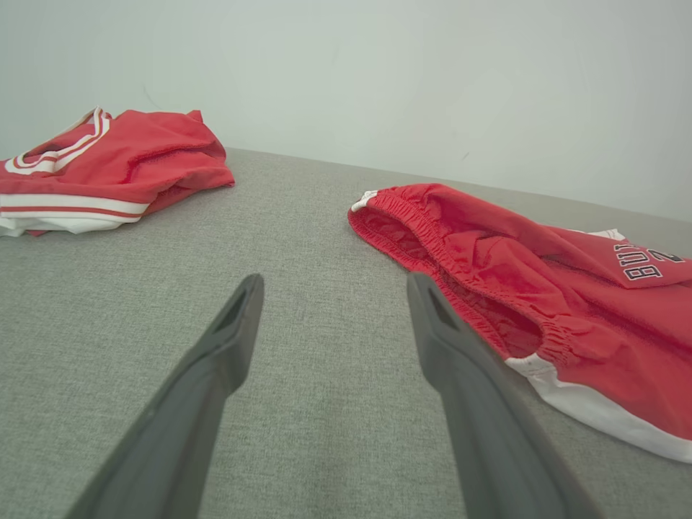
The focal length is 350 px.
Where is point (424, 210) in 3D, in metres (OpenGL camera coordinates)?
(0.062, 0.039, -0.280)

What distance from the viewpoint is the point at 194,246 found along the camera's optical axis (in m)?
0.273

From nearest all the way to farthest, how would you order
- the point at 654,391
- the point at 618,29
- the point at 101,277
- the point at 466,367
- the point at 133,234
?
the point at 466,367
the point at 654,391
the point at 101,277
the point at 133,234
the point at 618,29

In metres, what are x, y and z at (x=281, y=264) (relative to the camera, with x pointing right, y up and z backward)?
(-0.050, -0.004, -0.270)

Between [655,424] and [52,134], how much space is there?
93.6 cm

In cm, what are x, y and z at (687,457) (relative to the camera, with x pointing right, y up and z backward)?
(20.6, -11.9, -19.9)

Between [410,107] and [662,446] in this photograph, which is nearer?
[662,446]

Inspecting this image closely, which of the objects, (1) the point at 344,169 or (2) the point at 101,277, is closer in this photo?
(2) the point at 101,277

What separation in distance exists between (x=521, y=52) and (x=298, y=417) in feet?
2.225

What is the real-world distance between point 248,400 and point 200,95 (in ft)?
1.996

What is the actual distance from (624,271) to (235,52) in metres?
0.626

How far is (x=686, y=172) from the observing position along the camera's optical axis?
2.297ft

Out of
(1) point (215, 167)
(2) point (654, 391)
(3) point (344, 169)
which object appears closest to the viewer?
(2) point (654, 391)

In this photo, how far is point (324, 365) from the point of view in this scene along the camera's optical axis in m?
0.210

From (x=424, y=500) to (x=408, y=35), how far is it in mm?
643

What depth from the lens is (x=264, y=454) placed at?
0.553 feet

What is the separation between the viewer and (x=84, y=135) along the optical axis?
342 mm

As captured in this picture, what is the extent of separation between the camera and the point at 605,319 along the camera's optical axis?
26.8 cm

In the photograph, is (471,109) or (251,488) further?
(471,109)

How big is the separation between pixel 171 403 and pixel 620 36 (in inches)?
32.24

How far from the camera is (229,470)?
16.1cm

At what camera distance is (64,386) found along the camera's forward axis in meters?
0.174

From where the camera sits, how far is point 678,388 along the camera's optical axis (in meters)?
0.233
